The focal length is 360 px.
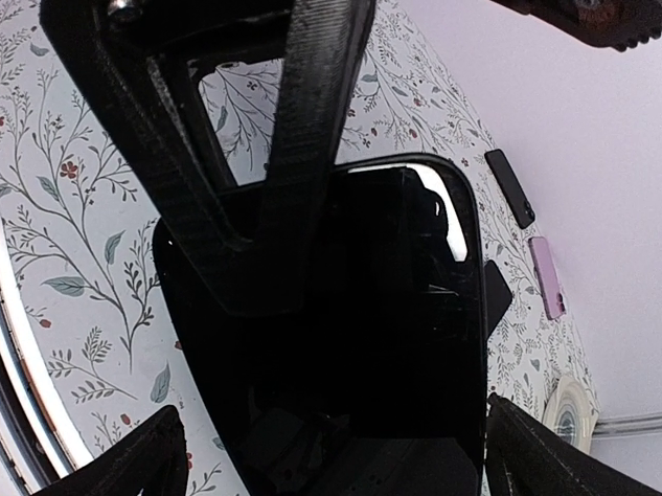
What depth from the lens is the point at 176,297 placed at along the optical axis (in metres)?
0.074

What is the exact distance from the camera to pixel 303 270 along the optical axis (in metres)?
0.065

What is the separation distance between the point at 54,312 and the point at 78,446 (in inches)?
3.74

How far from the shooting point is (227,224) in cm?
6.6

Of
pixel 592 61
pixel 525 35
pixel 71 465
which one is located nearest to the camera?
pixel 71 465

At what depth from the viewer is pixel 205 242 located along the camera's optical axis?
0.206 feet

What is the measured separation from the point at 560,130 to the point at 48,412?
737mm

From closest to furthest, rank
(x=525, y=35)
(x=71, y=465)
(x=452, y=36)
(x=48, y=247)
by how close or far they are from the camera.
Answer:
(x=71, y=465) → (x=48, y=247) → (x=525, y=35) → (x=452, y=36)

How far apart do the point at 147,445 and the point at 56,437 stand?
0.192m

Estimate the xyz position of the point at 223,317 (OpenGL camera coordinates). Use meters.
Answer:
(-0.023, -0.015, -0.074)

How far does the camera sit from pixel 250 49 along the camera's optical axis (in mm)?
73

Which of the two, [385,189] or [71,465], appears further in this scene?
[71,465]

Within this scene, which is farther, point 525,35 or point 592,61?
point 525,35

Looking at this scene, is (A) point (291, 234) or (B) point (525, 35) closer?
(A) point (291, 234)

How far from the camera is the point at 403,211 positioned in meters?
0.066

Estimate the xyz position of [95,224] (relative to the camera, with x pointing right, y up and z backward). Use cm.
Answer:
(-17.8, 1.7, -22.9)

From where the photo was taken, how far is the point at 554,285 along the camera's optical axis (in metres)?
0.547

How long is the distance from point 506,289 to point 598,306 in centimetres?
27.6

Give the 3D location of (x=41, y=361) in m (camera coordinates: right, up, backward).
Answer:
(-0.198, -0.078, -0.179)

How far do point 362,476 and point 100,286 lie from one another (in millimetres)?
223

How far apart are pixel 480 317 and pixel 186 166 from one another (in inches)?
2.62

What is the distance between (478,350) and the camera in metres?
0.073

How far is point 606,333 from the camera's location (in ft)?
1.733
